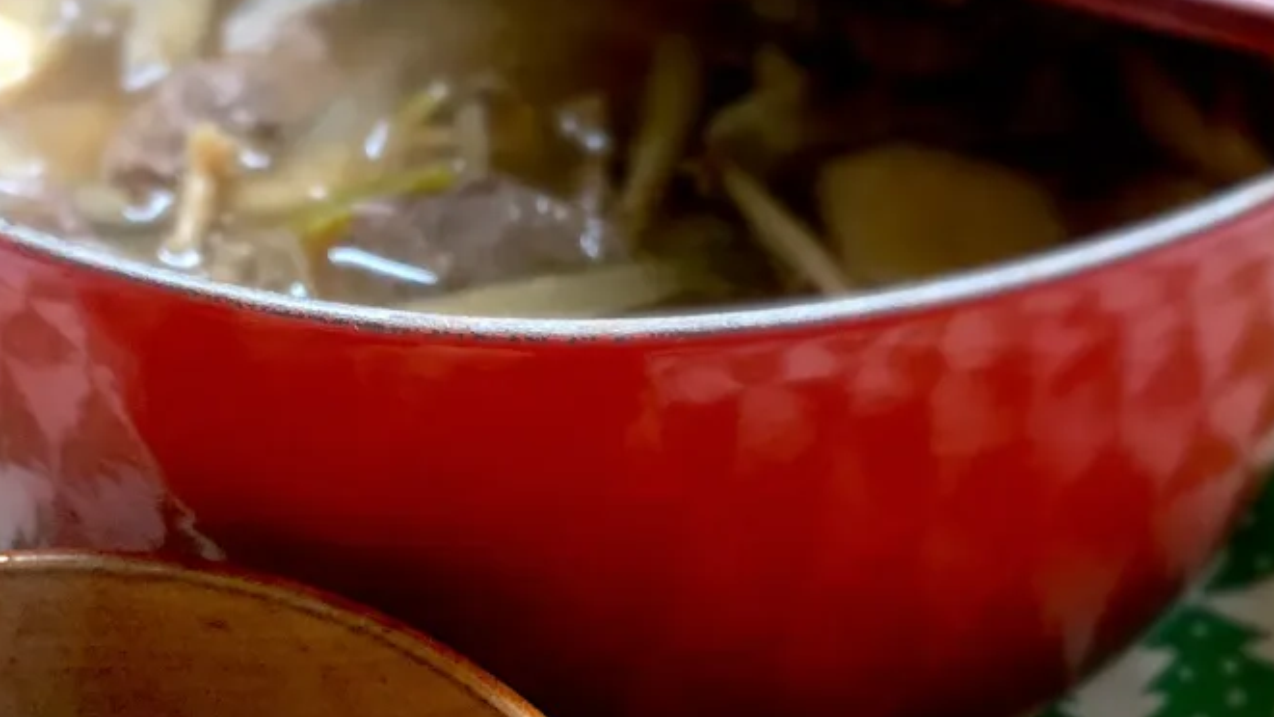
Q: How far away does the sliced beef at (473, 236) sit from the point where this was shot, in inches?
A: 14.7 in
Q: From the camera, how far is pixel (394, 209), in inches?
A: 14.9 in
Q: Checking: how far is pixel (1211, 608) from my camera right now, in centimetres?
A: 39.6 cm
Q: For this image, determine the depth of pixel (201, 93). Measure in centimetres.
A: 40.4 cm
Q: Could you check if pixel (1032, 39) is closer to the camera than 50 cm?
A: yes
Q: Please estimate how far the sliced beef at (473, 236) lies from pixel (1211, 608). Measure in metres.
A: 0.122 m
